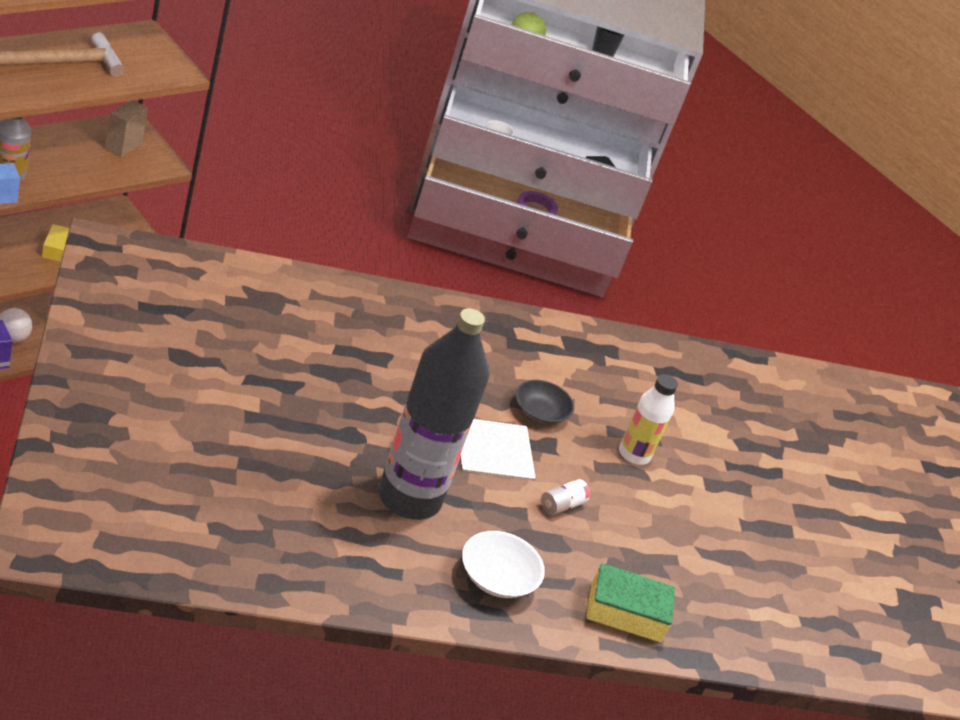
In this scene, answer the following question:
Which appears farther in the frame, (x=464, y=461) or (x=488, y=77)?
(x=488, y=77)

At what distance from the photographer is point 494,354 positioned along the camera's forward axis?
2.45 meters

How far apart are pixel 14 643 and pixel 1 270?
78.1cm

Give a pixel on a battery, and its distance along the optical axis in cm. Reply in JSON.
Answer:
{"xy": [565, 497], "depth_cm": 220.9}

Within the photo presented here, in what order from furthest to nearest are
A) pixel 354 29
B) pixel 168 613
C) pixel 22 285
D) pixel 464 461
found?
1. pixel 354 29
2. pixel 22 285
3. pixel 464 461
4. pixel 168 613

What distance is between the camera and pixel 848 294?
447.5cm

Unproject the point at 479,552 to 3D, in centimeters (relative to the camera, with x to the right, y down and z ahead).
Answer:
(-0.1, 24.7, 211.4)

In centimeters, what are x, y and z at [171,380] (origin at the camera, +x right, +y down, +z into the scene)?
(-41.5, 2.8, 221.8)

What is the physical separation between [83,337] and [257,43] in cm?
254.3

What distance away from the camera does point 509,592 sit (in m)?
2.09

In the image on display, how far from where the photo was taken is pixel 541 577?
208.4cm

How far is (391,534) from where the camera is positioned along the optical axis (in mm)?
2113

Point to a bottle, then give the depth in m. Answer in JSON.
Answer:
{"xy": [436, 421], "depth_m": 2.035}

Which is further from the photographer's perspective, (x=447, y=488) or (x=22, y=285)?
(x=22, y=285)

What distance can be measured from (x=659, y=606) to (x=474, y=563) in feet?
0.79

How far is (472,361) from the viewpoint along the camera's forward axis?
199.7 cm

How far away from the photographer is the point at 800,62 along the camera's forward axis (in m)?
5.19

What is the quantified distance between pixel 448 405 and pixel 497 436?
0.30 meters

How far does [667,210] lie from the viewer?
14.924ft
